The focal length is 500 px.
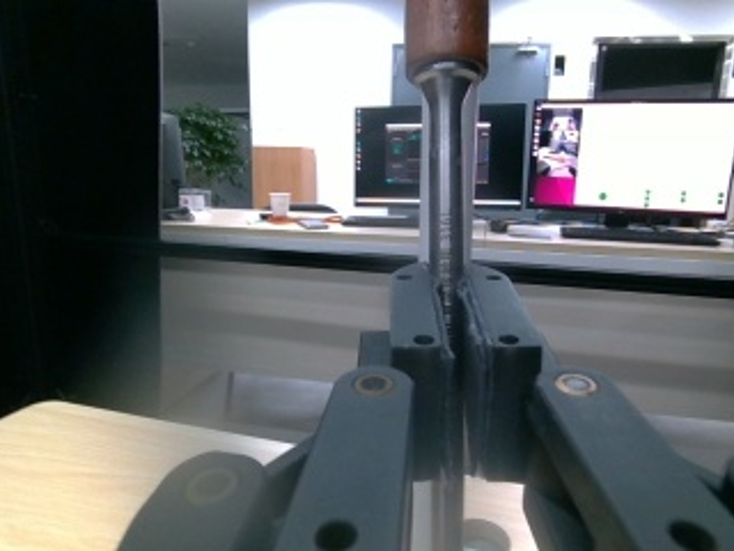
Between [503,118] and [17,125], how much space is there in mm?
1361

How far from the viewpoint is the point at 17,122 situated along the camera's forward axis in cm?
126.5

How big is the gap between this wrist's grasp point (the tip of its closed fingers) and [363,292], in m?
1.387

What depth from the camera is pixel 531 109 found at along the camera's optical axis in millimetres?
1565

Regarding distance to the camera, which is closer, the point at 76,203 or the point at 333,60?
the point at 76,203

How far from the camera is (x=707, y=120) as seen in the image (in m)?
1.388

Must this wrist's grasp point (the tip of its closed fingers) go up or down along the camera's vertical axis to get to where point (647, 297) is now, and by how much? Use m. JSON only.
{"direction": "down", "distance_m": 0.051}

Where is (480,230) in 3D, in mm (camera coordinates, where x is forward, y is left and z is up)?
(1553, -360, 142)

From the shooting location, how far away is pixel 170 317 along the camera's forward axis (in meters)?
1.696

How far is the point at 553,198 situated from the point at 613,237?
25.1cm

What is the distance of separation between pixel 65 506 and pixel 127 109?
3.514 feet

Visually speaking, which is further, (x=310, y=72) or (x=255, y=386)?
(x=310, y=72)

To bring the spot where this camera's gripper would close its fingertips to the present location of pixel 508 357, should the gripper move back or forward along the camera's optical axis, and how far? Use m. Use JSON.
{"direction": "back", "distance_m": 0.035}

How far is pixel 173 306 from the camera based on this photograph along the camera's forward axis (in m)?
1.686

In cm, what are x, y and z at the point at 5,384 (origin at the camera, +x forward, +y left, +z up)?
(137.8, 95.7, -29.0)

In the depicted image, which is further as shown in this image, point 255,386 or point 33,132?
point 255,386

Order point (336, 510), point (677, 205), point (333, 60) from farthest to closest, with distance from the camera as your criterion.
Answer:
point (333, 60)
point (677, 205)
point (336, 510)

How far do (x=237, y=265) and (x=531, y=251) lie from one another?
892 mm

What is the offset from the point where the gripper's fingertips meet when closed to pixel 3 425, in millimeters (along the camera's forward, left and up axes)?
(458, 414, -157)

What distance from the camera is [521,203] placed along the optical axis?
164.4 cm

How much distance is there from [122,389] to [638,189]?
161.4 cm

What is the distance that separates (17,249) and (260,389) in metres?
1.078

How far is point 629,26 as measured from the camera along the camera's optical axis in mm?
3656

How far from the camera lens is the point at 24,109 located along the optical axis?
1.277 meters

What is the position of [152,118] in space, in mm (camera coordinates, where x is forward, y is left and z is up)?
(1250, 523, 386)

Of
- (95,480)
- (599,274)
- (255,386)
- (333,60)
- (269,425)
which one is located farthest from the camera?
(333,60)

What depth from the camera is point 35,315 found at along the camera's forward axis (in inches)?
52.43
